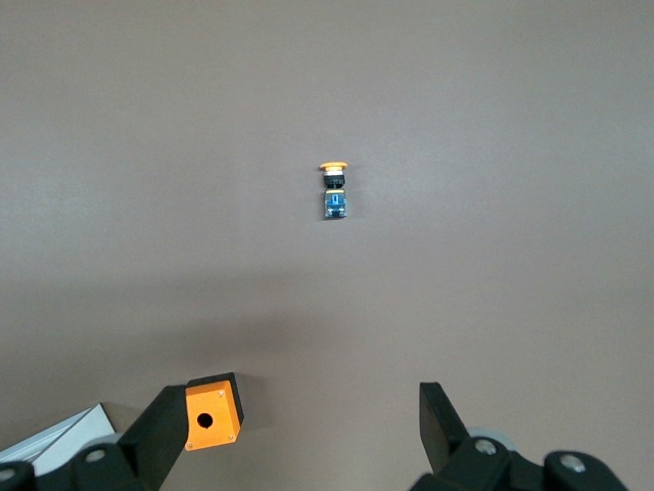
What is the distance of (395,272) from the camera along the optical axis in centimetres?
59.4

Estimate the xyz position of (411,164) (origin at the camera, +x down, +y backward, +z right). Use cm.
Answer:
(-12.2, -58.0, 12.0)

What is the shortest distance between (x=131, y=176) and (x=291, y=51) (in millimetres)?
296

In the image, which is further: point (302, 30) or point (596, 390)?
point (596, 390)

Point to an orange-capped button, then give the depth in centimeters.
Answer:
(333,190), 54.8 centimeters

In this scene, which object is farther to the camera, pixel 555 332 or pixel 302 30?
pixel 555 332

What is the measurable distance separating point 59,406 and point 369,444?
0.485m

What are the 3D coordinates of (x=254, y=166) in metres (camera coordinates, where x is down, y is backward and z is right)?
(-0.118, -0.578, -0.109)

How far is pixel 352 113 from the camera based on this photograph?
0.573 metres

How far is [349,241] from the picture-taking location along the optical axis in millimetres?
590

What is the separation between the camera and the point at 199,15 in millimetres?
558

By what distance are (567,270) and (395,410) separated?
339 millimetres

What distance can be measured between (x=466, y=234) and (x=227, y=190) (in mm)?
361

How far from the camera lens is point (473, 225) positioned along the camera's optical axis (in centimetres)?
58.9

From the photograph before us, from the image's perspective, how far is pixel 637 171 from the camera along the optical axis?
584 millimetres

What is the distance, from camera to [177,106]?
1.869 feet

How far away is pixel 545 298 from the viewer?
60.0 centimetres
